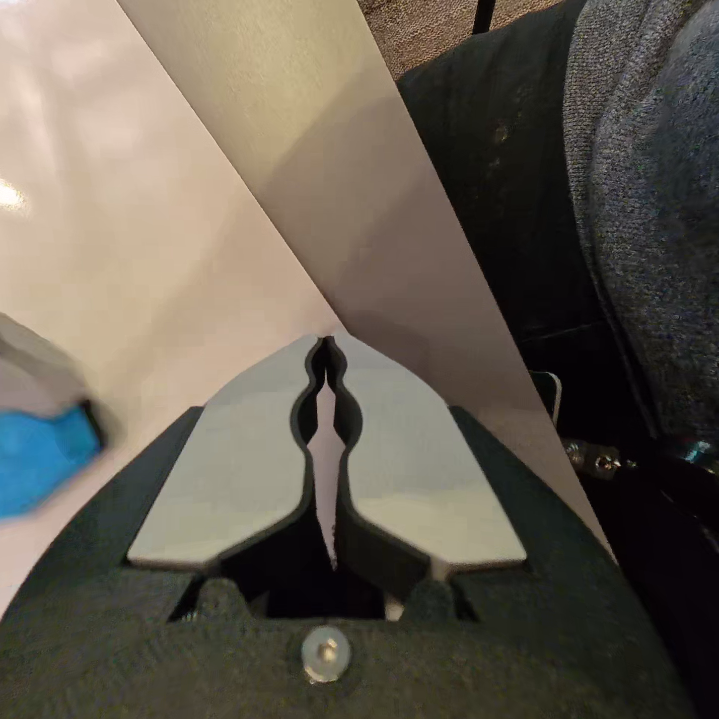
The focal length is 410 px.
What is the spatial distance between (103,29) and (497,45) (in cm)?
22.3

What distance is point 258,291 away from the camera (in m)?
0.153

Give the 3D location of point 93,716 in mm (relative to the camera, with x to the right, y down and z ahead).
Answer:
(-29, 39, 40)

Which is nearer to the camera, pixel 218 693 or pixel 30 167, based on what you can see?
pixel 218 693

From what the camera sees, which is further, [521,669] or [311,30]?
[311,30]

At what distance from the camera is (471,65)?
26.9 cm

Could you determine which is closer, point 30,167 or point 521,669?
point 521,669

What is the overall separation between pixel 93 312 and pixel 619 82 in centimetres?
25.5

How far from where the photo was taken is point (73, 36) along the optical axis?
181mm

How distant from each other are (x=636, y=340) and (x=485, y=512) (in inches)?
5.69

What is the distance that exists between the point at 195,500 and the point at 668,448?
0.176m

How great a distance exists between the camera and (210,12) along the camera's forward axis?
0.176m

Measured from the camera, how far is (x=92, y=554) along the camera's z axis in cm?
5.9

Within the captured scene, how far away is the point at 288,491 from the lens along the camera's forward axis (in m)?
0.073

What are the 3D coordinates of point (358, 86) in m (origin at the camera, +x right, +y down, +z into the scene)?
(-0.002, -0.106, 0.163)

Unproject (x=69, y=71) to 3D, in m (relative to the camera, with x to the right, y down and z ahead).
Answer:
(-0.133, -0.129, 0.178)

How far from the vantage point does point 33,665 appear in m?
0.046

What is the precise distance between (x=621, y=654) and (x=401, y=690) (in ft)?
0.100

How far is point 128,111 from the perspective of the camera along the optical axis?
0.563 feet

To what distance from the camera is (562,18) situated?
0.255 metres

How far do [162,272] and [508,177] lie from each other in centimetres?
18.8
